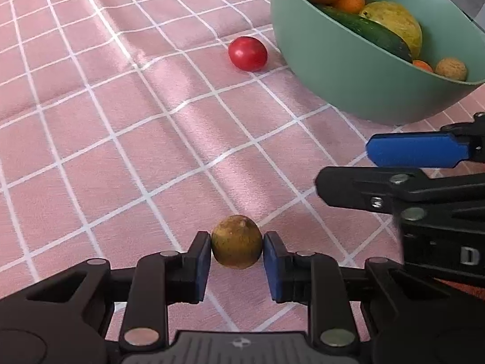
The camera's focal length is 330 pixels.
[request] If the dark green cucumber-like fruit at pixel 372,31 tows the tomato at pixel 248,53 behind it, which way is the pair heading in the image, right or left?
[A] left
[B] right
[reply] [B]
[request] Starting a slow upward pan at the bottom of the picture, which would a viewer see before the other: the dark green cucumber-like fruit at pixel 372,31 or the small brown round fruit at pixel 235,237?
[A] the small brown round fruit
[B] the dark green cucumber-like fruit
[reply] [A]
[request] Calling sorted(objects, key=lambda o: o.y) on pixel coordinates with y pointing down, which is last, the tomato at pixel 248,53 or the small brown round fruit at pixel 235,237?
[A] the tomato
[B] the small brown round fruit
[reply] [B]
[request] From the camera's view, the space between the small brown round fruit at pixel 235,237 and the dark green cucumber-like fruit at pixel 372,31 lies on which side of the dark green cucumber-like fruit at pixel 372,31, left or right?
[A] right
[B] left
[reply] [B]
